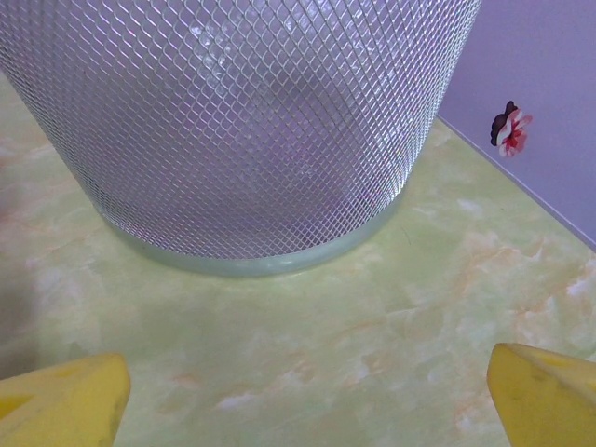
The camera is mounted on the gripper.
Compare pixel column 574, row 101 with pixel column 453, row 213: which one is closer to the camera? pixel column 453, row 213
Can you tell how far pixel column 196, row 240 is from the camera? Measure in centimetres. 16.5 centimeters
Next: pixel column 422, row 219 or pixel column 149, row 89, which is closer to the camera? pixel column 149, row 89
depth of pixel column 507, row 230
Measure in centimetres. 21.4 centimeters
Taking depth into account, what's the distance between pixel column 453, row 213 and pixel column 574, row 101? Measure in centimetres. 13.7 centimeters
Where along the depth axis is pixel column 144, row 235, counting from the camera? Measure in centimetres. 17.4 centimeters
